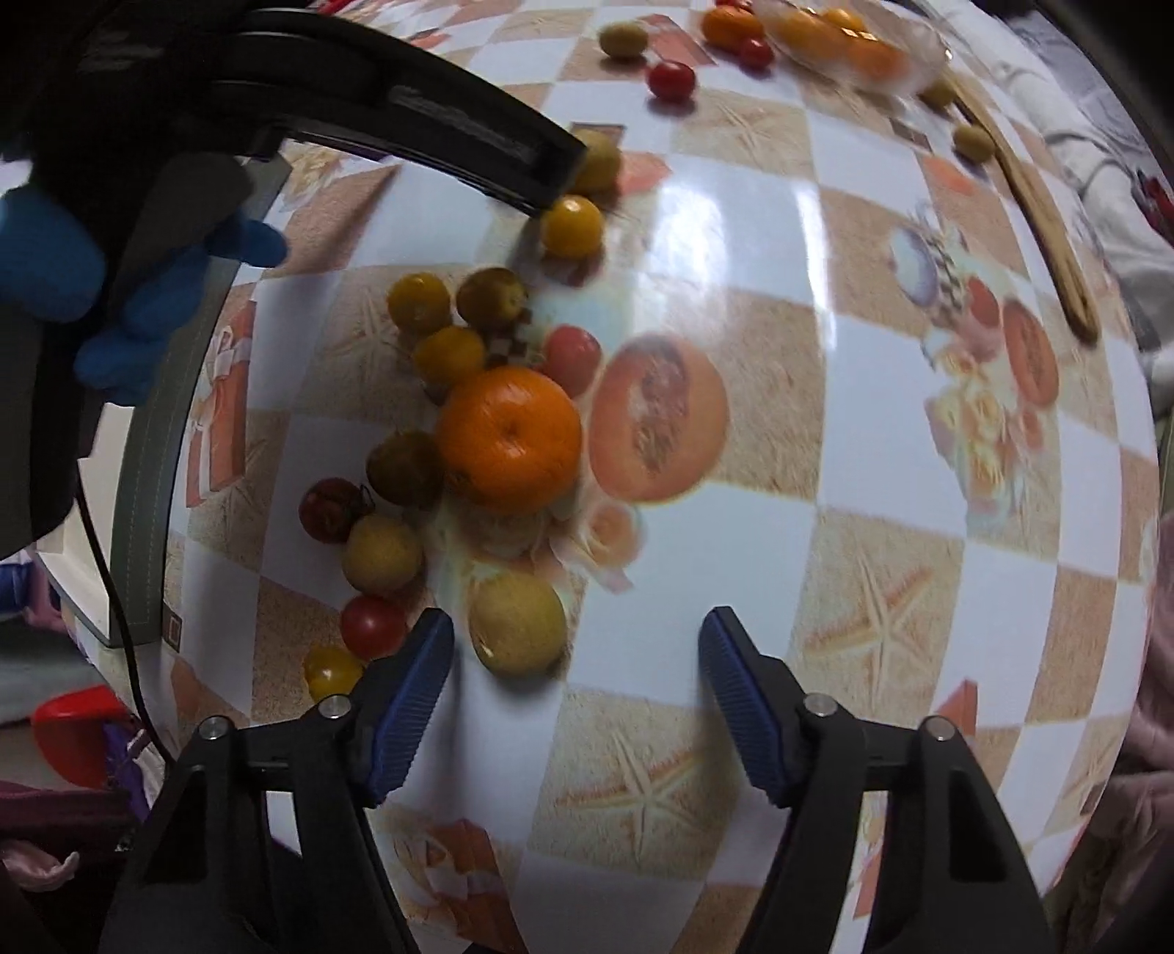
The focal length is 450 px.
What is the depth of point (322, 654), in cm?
12.5
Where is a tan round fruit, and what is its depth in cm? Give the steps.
Location: (517, 623)
Edges: (517, 569), (517, 677)
Span in the image = 677 − 569 = 108 px
True span ≈ 2.9 cm
Distance from the camera = focal length × true span / span in the image = 450 × 2.9 / 108 = 12.1 cm
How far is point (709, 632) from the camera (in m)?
0.112
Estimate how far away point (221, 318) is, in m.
0.171
